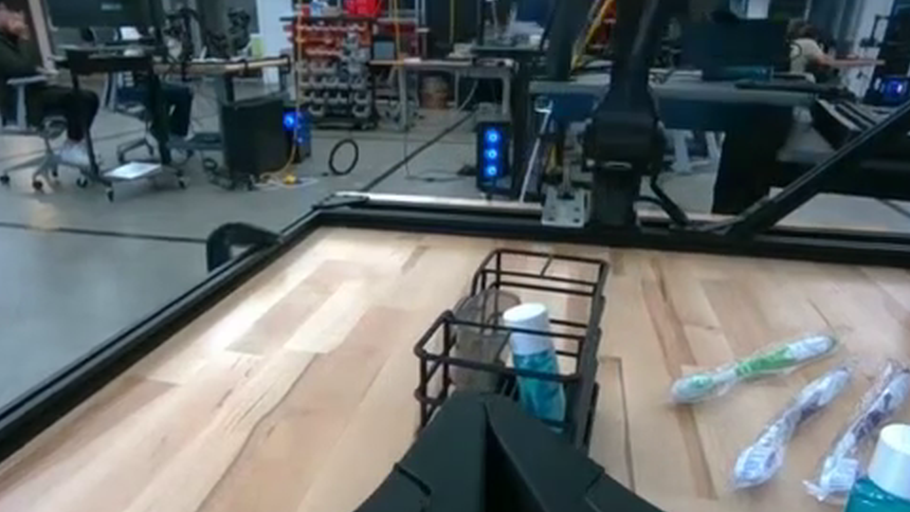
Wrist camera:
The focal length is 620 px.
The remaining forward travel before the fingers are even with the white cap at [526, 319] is 241 millimeters.
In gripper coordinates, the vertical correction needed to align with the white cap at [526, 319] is 71 millimeters down.
